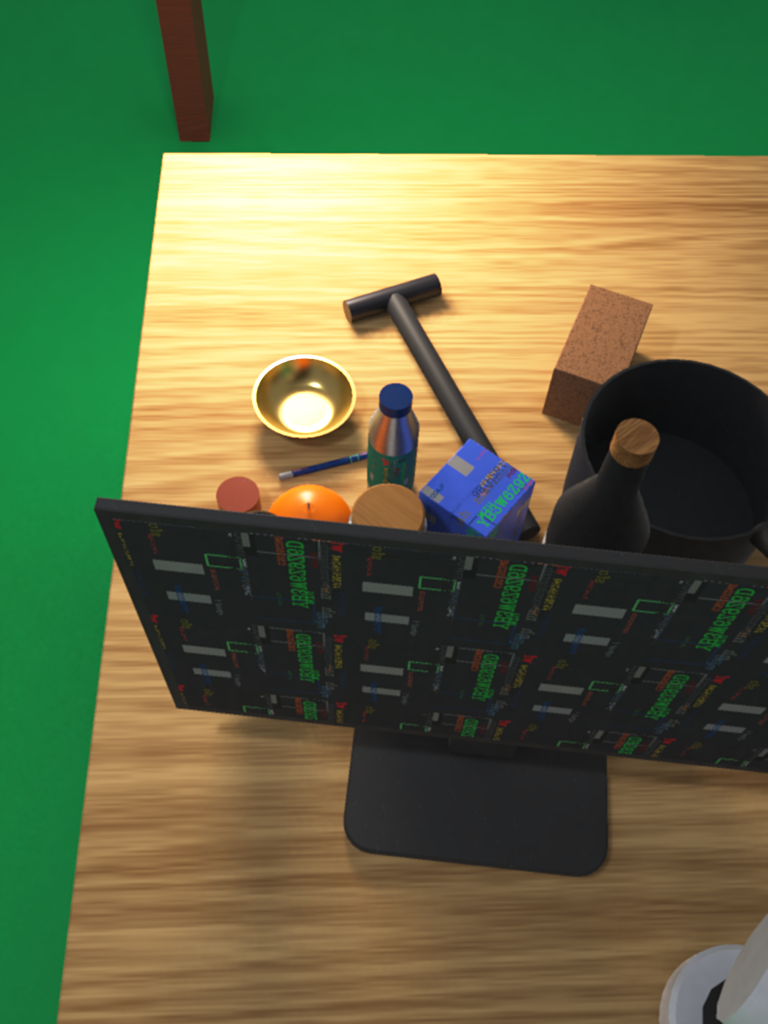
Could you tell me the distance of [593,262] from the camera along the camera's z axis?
1191mm

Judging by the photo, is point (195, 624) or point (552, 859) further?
point (552, 859)

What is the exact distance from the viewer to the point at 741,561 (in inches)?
36.97

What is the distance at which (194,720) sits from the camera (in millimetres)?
890

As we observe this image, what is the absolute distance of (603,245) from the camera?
47.49 inches

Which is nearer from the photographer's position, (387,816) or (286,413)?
(387,816)

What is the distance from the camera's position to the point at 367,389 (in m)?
1.084

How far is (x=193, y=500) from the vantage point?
100.6 cm

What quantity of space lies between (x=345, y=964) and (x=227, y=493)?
434 millimetres

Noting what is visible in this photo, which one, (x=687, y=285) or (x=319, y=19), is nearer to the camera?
(x=687, y=285)

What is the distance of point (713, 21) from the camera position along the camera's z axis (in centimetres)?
299.2

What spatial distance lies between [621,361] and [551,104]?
6.614 ft

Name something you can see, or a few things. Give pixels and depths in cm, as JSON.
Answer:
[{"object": "pot", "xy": [691, 456], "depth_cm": 104.7}, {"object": "pen", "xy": [323, 466], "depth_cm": 102.4}]

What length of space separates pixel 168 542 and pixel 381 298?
0.610 metres

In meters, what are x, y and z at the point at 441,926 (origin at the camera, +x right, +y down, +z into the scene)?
(0.046, 0.331, 0.808)

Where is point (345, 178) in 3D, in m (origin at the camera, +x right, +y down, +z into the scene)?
(-0.048, -0.413, 1.253)

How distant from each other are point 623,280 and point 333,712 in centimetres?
65.8

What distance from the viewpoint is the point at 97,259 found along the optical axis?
2.425 meters
